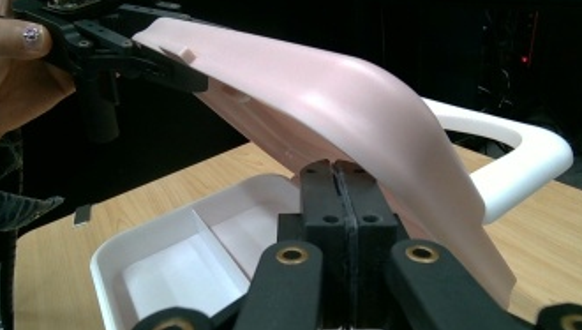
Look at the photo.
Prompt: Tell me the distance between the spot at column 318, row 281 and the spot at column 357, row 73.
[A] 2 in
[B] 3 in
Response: A

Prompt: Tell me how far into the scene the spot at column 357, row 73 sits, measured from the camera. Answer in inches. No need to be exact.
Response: 4 in.

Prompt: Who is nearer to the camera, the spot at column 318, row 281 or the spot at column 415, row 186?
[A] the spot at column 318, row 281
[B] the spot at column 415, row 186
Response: A

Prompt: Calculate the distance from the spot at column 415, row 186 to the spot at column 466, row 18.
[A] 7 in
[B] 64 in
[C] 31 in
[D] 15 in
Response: B

